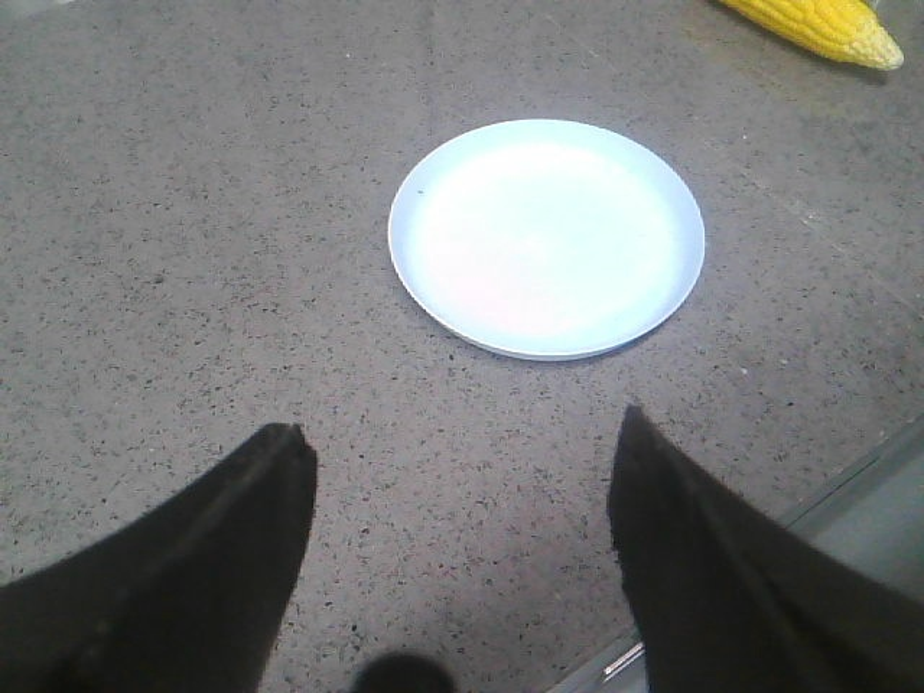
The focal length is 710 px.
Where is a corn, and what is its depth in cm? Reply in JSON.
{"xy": [839, 29], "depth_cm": 49.8}
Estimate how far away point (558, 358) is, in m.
0.37
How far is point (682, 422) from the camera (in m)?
0.36
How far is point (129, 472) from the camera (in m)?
0.35
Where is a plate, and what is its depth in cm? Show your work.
Location: (546, 238)
Opposite edges: (389, 240), (703, 240)
Span in pixels = 703 − 389 = 314 px
Physical span ≈ 18.1 cm
Depth = focal length × physical span ÷ span in pixels = 710 × 18.1 ÷ 314 = 40.9 cm
